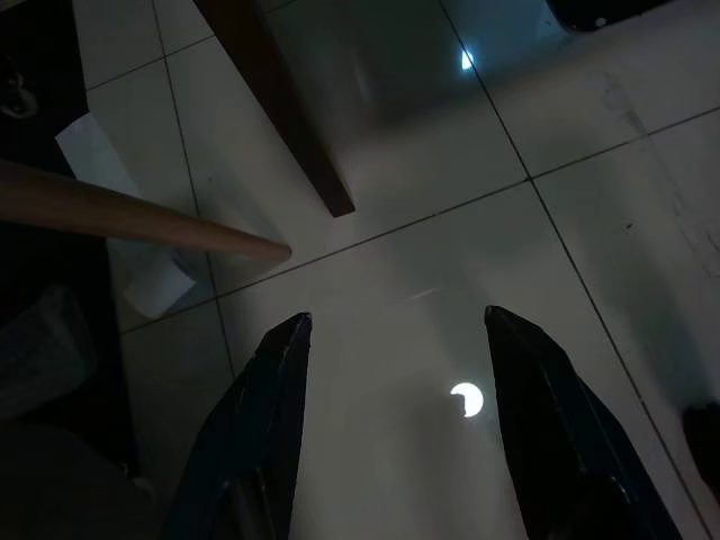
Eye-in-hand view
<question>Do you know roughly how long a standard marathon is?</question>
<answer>About 42.2 kilometres</answer>
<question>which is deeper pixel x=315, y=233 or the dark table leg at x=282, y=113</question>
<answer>Pixel x=315, y=233 is the more distant one.</answer>
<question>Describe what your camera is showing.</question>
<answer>It's a dim view of a shiny tiled floor with two wooden legs coming in from the upper left, a bright reflection on the tiles and two dark gripper fingers at the bottom.</answer>
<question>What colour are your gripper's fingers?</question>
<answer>Black</answer>
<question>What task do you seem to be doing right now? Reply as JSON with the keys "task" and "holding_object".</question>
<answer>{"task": "unclear, the open gripper is pointed towards the floor", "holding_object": false}</answer>
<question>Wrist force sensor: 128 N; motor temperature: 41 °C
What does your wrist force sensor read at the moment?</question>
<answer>My wrist force sensor reads 128 N.</answer>
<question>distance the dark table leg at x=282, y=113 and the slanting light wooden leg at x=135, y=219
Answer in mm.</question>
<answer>Roughly 182 millimetres in a straight line.</answer>
